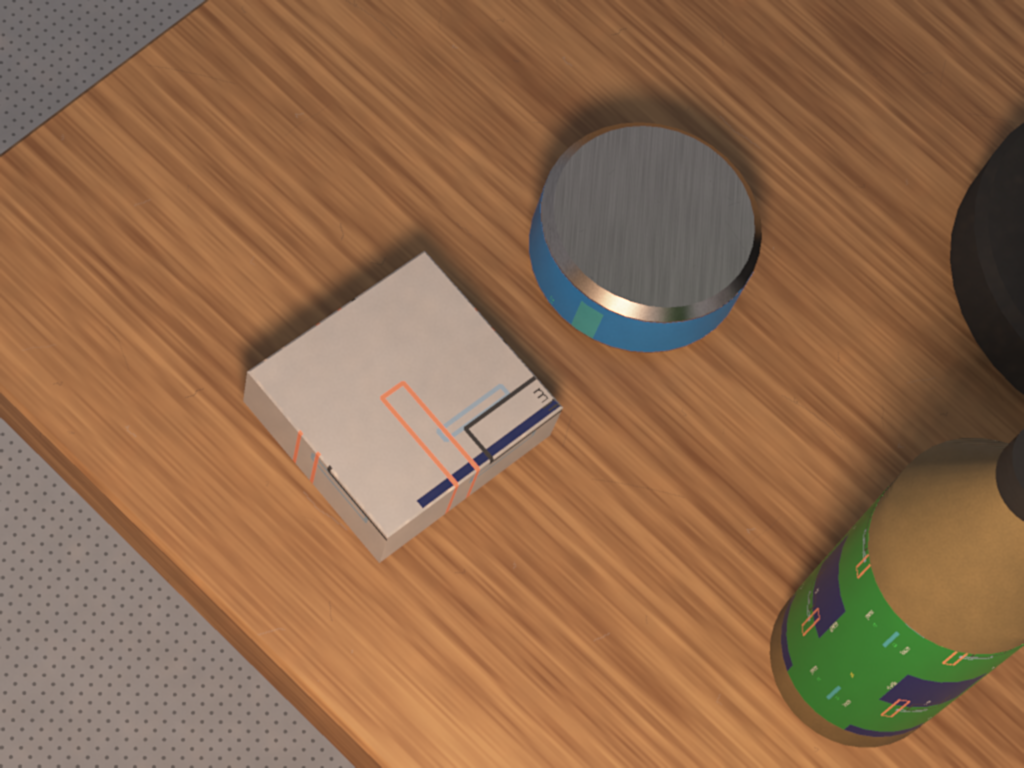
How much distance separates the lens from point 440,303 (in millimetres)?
786

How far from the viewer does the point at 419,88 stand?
2.805ft

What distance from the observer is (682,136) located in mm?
825

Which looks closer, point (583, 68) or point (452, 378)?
point (452, 378)

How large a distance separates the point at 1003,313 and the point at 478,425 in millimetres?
209

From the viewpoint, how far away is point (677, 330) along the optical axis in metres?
0.804

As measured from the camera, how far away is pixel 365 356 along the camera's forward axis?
2.535 feet

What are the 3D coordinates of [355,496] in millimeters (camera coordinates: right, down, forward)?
(-54, 39, 750)

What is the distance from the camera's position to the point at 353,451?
2.483 feet

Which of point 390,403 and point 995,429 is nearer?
point 390,403

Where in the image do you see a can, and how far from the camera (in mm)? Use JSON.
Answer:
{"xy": [644, 237], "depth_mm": 804}

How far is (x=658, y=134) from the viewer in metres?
0.823

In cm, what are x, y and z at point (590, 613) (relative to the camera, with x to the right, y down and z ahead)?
(2.8, 8.2, 77.6)

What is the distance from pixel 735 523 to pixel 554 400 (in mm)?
85

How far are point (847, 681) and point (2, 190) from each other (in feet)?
1.172

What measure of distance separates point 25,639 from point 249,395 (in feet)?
2.260

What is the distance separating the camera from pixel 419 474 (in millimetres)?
758
